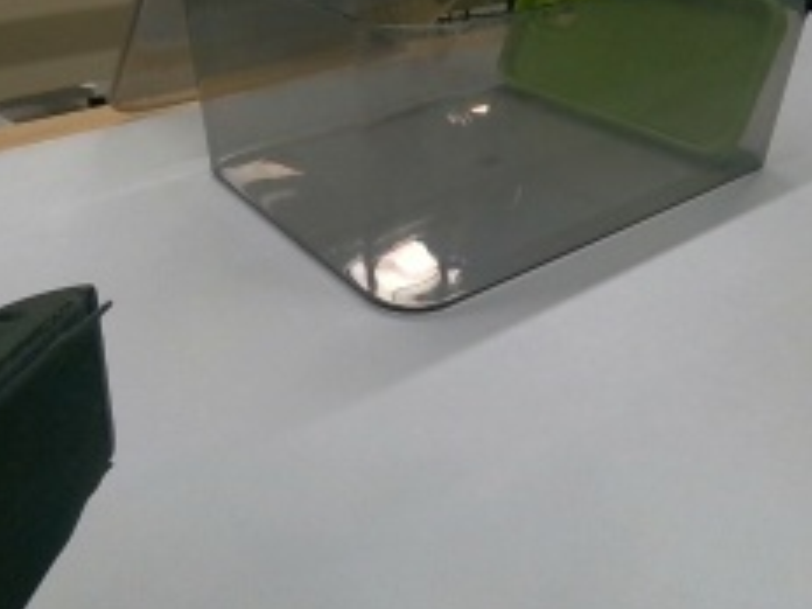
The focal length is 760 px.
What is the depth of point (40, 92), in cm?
135.3
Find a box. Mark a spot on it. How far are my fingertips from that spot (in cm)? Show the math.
Where the fingertips would meet: at (450, 316), depth ≈ 11.4 cm
Box: at (491, 82), depth ≈ 22.9 cm
Ahead = object depth - fingertip depth = 22.9 - 11.4 = 11.5 cm
Right of the fingertips ≈ 2.2 cm
Down from the fingertips ≈ -6.3 cm
Straight-line distance = √(ahead² + right² + down²) = √(11.5² + 2.2² + (-6.3)²) = 13.3 cm
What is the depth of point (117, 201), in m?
0.337
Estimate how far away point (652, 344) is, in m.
0.245
